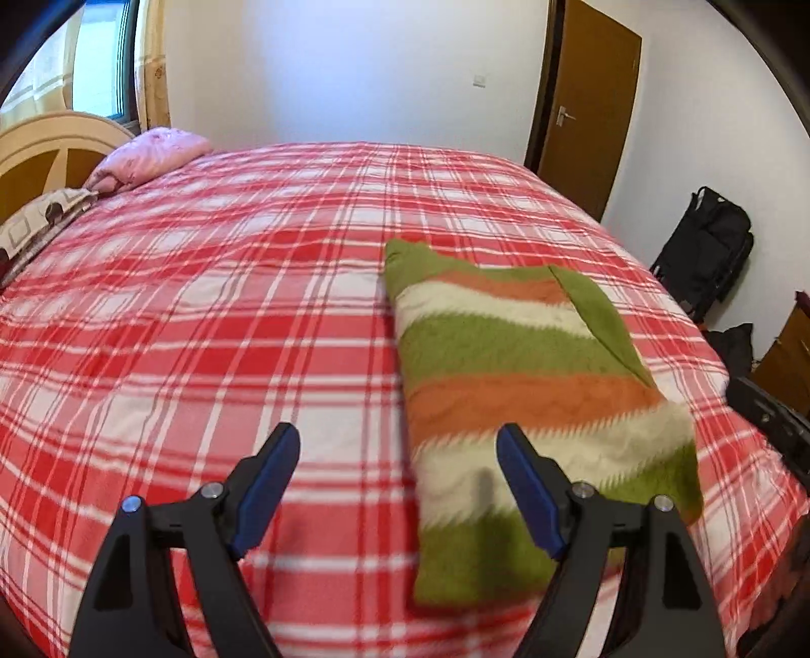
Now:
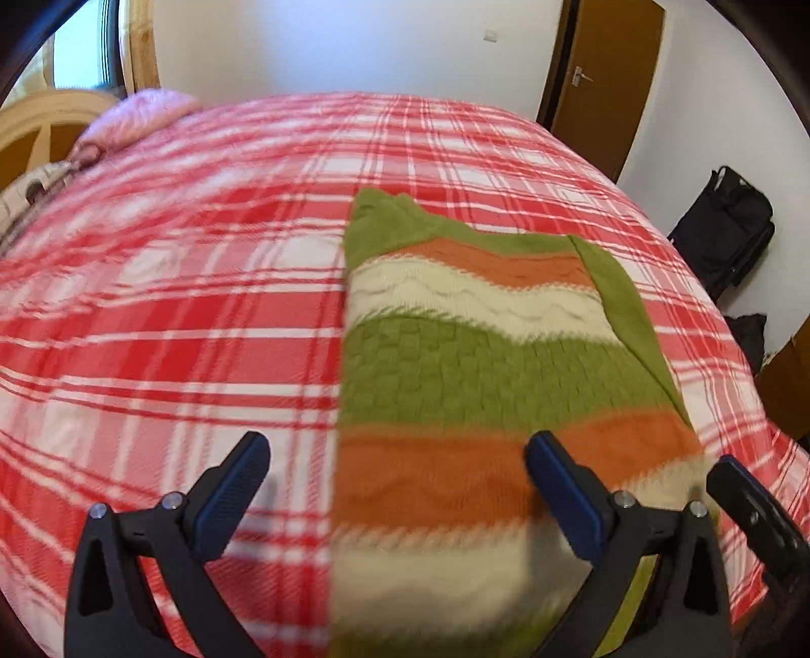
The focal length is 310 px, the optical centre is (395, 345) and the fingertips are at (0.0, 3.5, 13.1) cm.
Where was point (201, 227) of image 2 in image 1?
[254, 261]
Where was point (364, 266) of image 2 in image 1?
[404, 292]
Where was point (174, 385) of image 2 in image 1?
[257, 380]
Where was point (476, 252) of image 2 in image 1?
[482, 280]
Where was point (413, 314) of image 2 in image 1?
[445, 315]
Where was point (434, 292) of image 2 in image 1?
[457, 302]
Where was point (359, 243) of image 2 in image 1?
[396, 278]
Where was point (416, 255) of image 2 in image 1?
[440, 281]
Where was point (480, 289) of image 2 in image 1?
[488, 302]
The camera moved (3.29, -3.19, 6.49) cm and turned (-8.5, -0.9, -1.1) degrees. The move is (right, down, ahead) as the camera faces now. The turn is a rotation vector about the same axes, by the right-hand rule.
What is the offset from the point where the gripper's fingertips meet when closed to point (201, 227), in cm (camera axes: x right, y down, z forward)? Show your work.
Same point in image 1: (254, 261)
Lens distortion: too large to triangulate
Depth ≈ 24.3 cm
Right of the camera ≈ -19.0 cm
Down from the camera ≈ -11.5 cm
From the fingertips = (right, down, depth) - fingertips = (-19.0, -11.5, 24.3) - (0.0, 3.5, 13.1) = (-19.0, -15.0, 11.2) cm
Between the fingers? no
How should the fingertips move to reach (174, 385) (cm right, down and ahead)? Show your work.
Same point in image 1: (257, 380)
Lens distortion: too large to triangulate
Depth ≈ 14.9 cm
Right of the camera ≈ -13.1 cm
Down from the camera ≈ 2.4 cm
From the fingertips = (right, down, depth) - fingertips = (-13.1, 2.4, 14.9) - (0.0, 3.5, 13.1) = (-13.1, -1.1, 1.8) cm
Between the fingers? no
